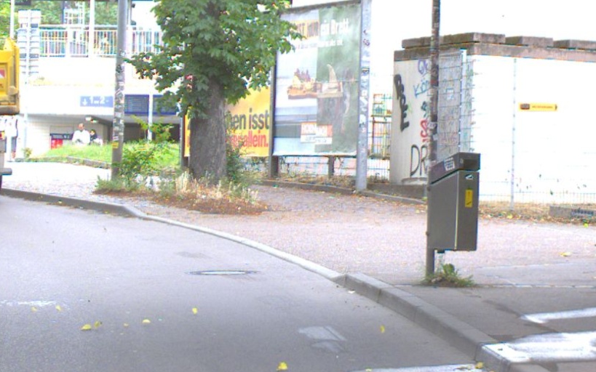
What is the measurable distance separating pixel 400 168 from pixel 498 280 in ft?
88.3

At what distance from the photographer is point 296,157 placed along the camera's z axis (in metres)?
45.0

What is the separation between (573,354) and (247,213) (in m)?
20.8

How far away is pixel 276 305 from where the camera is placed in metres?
21.3

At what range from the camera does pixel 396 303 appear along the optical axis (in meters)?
21.4

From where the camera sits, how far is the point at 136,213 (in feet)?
122

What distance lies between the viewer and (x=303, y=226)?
110 feet

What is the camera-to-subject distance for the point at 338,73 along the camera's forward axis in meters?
43.4

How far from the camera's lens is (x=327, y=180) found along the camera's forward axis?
43715 millimetres

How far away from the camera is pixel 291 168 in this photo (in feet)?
150

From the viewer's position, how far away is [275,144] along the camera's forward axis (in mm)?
45779

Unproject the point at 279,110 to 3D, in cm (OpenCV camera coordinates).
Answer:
(-33, -139, 4567)

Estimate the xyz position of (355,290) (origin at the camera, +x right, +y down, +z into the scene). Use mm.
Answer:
(527, 959, 23030)

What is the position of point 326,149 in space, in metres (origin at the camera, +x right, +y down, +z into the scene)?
(0.50, -0.65, 43.85)
